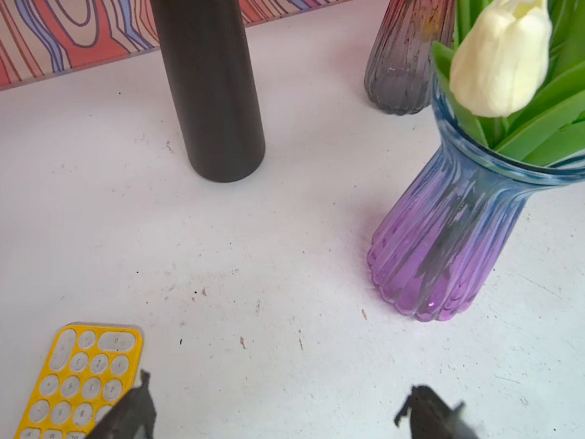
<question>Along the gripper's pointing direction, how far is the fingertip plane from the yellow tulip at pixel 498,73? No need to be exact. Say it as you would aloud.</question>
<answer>Seventy-six millimetres.</answer>
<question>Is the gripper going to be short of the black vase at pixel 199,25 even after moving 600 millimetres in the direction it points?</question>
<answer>Nope.</answer>
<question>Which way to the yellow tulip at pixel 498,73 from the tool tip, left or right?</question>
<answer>Right.</answer>
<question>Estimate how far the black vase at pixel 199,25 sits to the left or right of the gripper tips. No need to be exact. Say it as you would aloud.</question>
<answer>Left by sixty-three millimetres.</answer>
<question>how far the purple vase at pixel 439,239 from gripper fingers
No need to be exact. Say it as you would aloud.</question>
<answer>Two hundred ten millimetres.</answer>
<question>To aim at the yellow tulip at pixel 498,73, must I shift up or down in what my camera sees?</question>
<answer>Up.</answer>
